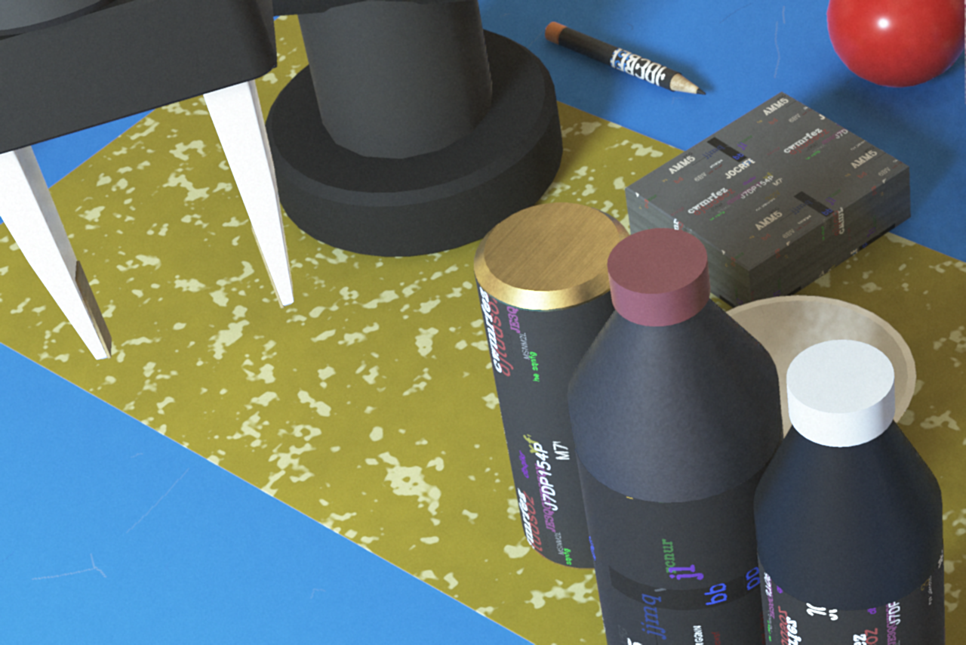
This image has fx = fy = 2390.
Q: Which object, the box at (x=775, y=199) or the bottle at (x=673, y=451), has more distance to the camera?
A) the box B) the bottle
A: A) the box
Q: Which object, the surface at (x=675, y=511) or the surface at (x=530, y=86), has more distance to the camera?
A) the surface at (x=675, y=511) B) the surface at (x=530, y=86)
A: B) the surface at (x=530, y=86)
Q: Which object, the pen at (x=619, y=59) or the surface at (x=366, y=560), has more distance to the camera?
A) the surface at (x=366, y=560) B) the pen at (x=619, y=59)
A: B) the pen at (x=619, y=59)
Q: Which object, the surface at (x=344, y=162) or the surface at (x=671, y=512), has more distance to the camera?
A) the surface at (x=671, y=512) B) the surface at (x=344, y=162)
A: B) the surface at (x=344, y=162)
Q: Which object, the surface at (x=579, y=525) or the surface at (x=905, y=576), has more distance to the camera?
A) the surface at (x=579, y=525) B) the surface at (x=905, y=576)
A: A) the surface at (x=579, y=525)
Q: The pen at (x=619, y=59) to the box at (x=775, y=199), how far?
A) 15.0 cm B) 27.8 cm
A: A) 15.0 cm
